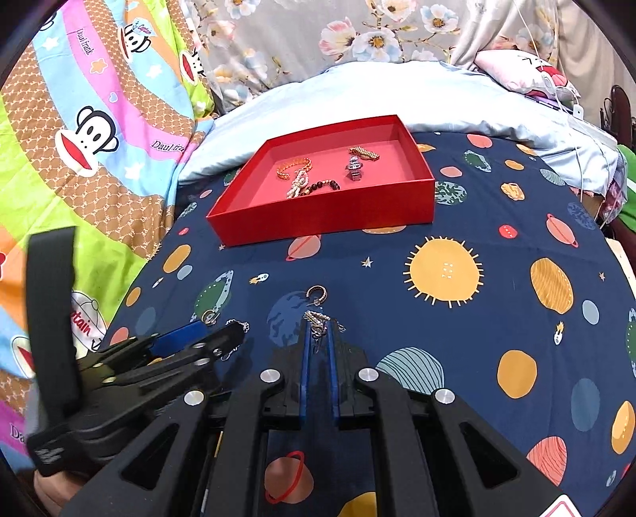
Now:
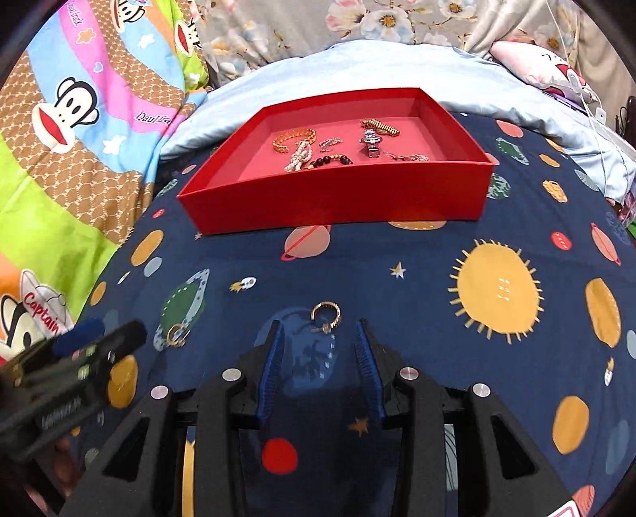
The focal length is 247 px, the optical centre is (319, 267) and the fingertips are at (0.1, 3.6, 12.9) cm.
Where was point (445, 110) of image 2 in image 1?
[412, 135]
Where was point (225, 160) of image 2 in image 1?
[239, 188]
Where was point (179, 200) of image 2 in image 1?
[207, 221]
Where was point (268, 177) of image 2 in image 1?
[274, 202]
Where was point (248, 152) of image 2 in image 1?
[257, 180]
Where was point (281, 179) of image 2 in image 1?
[284, 203]
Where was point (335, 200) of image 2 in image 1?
[324, 216]
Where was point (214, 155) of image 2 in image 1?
[231, 184]
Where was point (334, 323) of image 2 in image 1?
[321, 299]
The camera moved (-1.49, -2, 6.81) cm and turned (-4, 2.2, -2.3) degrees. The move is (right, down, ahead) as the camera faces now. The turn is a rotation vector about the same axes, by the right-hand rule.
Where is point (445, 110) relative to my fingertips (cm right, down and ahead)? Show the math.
In image 1: (412, 135)
Lens distortion: too large to triangulate
Depth by eye ≈ 18.6 cm
Right of the camera ≈ 12.6 cm
Down from the camera ≈ -15.8 cm
From the fingertips = (right, down, depth) − fingertips = (12.6, -15.8, 18.6) − (0.1, 3.6, 12.9) = (12.5, -19.4, 5.7) cm
If I closed now, would that point be between the fingertips? no
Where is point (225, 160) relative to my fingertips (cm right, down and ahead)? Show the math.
In image 1: (239, 188)
Lens distortion: too large to triangulate
Depth by eye ≈ 23.9 cm
Right of the camera ≈ -10.4 cm
Down from the camera ≈ -11.9 cm
From the fingertips = (right, down, depth) − fingertips = (-10.4, -11.9, 23.9) − (0.1, 3.6, 12.9) = (-10.5, -15.5, 11.0) cm
If I closed now, would that point be between the fingertips? no
